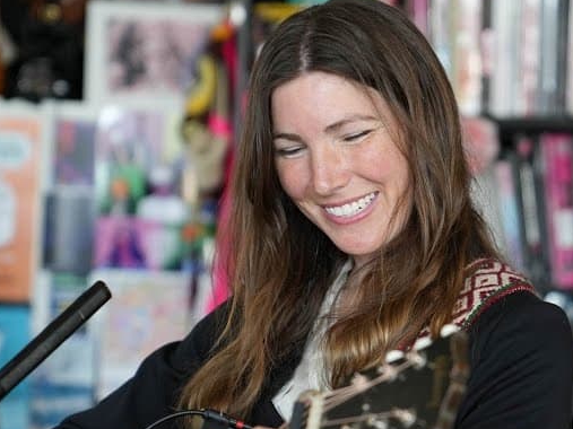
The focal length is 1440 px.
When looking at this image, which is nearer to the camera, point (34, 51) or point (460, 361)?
point (460, 361)

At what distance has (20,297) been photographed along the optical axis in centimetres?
378

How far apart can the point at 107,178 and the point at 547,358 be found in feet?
8.17

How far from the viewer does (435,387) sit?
3.51 feet

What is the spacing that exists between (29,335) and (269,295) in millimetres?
2202

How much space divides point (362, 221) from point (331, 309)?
7.0 inches

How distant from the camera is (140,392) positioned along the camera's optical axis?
69.5 inches

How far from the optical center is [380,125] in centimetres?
147

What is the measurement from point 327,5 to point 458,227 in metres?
0.27

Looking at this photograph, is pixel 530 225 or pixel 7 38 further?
pixel 7 38

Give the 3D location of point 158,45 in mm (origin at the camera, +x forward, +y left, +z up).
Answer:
(3757, 328, 435)

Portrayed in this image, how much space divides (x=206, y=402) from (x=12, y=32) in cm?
271

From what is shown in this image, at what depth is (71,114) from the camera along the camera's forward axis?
379 centimetres

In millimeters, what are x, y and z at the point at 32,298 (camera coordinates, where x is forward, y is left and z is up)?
(3770, 656, -218)

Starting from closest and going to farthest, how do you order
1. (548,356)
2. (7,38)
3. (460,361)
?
(460,361) → (548,356) → (7,38)

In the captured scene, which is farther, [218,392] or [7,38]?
[7,38]

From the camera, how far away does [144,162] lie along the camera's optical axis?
373 cm

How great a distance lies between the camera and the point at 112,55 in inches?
148

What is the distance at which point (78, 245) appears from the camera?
3.77 metres

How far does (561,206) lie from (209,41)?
3.32ft

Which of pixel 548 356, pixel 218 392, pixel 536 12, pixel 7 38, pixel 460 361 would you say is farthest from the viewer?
pixel 7 38

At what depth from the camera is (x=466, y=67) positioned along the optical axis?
3.34 meters

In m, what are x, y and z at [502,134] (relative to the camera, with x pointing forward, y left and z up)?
(3.47, -0.52, 0.19)
